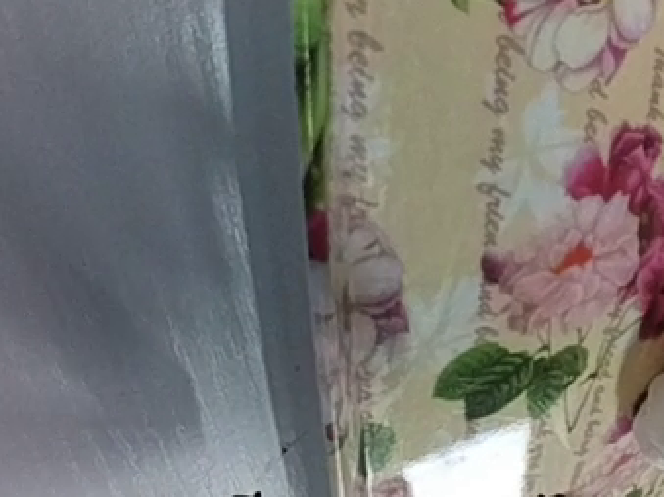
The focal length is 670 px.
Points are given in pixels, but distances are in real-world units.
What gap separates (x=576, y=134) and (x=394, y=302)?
0.042 metres

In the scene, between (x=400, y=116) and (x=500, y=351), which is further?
(x=500, y=351)

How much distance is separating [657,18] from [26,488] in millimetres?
136

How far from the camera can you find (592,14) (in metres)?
0.095

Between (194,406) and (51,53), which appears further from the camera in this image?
(194,406)

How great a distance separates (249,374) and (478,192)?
48mm

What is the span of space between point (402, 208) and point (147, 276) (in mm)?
39

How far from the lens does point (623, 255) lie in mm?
125

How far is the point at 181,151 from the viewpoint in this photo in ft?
0.284

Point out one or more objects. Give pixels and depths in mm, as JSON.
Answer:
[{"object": "floral mat", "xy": [580, 118], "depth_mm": 104}]

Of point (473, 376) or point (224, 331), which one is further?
point (473, 376)

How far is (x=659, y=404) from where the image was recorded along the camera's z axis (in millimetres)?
142

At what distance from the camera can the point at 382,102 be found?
9.1 centimetres

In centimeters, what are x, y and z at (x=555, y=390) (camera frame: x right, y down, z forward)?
(4.8, 3.2, 13.8)

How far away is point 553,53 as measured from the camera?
9.6cm

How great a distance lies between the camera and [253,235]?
9.7cm

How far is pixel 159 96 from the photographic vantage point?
0.269 feet

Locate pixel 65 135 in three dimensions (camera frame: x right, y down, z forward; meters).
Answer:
(-0.034, -0.014, 0.080)
